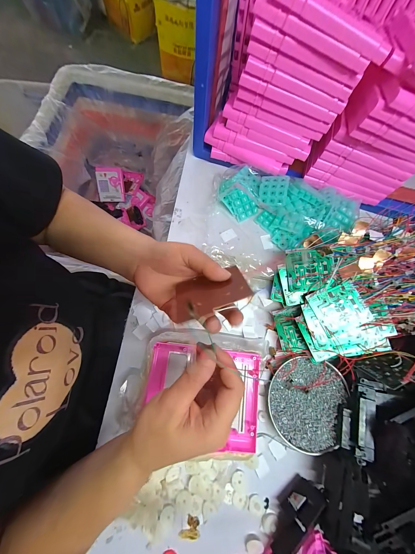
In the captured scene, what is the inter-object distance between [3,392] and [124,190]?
3.664 ft

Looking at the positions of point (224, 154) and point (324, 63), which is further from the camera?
point (224, 154)

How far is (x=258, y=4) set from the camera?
26.3 cm

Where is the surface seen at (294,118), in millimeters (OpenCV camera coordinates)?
(145, -262, 347)

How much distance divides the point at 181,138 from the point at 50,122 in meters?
0.512

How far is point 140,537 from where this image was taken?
28.7 centimetres

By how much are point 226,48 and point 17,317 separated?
19.54 inches

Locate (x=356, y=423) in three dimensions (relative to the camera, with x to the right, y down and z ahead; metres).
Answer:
(0.218, 0.214, 0.306)

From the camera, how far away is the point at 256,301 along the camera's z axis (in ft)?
1.280

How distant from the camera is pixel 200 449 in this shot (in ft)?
0.567

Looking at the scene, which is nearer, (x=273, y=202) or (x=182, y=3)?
(x=273, y=202)

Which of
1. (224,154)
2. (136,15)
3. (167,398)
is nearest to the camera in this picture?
(167,398)

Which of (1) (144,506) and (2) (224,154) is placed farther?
(2) (224,154)

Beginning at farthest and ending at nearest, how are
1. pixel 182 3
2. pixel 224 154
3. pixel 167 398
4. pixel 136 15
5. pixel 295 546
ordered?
pixel 136 15
pixel 182 3
pixel 224 154
pixel 295 546
pixel 167 398

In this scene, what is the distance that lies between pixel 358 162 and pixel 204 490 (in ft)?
1.929

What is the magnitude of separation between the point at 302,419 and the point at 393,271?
27.4cm

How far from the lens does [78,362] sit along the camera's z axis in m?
0.251

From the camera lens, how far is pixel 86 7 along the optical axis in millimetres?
1475

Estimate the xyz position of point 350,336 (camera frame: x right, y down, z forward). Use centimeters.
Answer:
(22.4, 9.2, 32.7)

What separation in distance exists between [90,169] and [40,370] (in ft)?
3.949

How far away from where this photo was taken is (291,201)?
0.399 meters

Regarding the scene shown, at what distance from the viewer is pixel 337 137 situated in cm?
35.0

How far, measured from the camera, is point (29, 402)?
0.633ft
